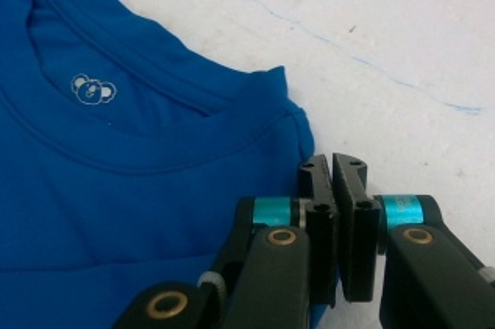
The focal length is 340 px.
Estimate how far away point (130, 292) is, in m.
0.092
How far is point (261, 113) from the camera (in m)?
0.106
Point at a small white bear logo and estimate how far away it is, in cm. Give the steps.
Location: (92, 89)
Edge pixels: (72, 85), (113, 97)
Size in pixels = √((113 − 72)² + (97 − 85)²) = 43 px
Real size ≈ 1.7 cm
Depth = focal length × real size ÷ size in pixels = 340 × 1.7 ÷ 43 = 13.4 cm
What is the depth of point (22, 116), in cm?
12.1
